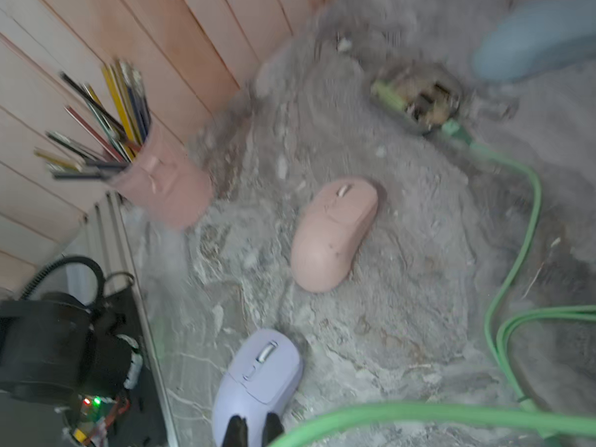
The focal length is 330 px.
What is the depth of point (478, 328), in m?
0.239
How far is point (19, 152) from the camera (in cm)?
49.9
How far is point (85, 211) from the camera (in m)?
0.604
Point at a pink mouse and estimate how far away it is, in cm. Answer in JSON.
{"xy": [339, 215], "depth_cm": 29.4}
